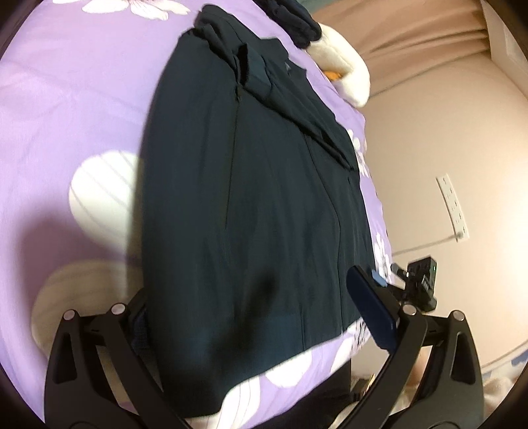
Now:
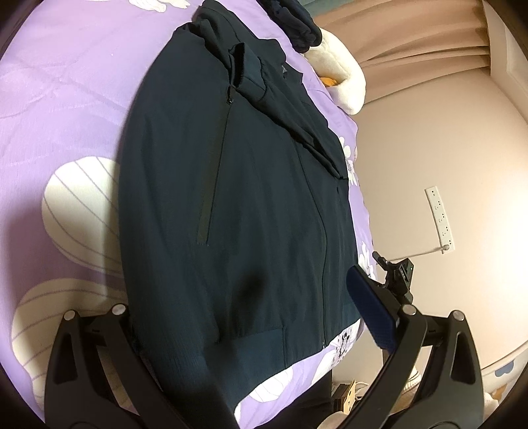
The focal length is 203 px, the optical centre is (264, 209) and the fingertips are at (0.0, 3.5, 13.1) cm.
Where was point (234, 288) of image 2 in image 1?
[252, 272]
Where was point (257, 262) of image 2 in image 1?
[273, 249]
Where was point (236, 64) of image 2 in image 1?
[241, 64]
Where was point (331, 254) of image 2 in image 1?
[345, 243]
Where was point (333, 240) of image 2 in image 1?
[347, 230]
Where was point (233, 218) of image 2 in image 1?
[249, 207]
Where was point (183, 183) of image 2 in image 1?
[201, 174]
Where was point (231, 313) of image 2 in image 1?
[248, 296]
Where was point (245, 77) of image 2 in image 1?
[251, 76]
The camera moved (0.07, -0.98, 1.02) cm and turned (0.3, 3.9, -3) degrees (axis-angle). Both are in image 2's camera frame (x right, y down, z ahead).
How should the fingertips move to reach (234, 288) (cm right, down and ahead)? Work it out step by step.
Same point in image 1: (252, 272)
Lens distortion: too large to triangulate
Estimated depth ~ 13.1 cm
Right of the camera ~ -2.1 cm
Down from the camera ~ 5.5 cm
From the fingertips = (right, down, depth) - fingertips = (-2.1, 5.5, 13.1) - (0.0, 3.5, 13.1) = (-2.1, 2.0, 0.0) cm
Would closing now pinch that exact spot? no
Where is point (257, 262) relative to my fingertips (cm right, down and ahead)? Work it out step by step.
Same point in image 1: (273, 249)
Lens distortion: too large to triangulate
Estimated depth ~ 15.8 cm
Right of the camera ~ -0.6 cm
Down from the camera ~ 4.3 cm
From the fingertips = (right, down, depth) - fingertips = (-0.6, 4.3, 15.8) - (0.0, 3.5, 13.1) = (-0.6, 0.8, 2.7) cm
Would closing now pinch that exact spot? no
